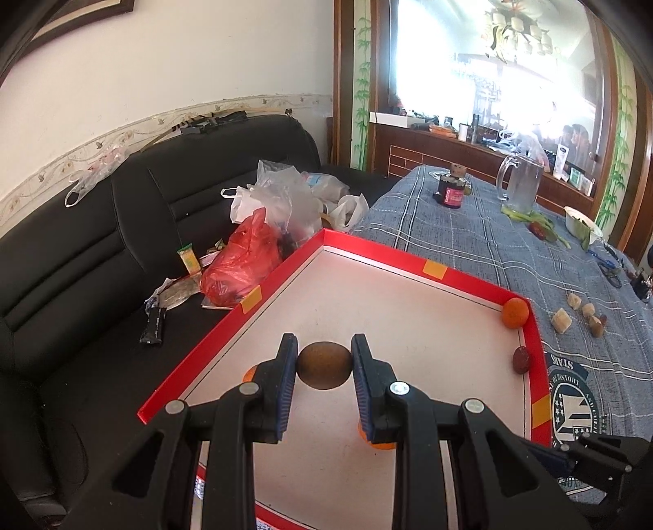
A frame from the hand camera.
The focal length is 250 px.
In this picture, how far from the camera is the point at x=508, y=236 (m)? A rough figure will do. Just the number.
0.37
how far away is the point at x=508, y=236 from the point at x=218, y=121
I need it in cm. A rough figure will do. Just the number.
118
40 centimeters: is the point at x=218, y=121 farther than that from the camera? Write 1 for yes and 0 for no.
1
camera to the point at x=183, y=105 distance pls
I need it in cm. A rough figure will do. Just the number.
79
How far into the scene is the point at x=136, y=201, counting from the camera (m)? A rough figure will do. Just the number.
0.64
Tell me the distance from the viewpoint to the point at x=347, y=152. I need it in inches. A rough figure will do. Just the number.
58
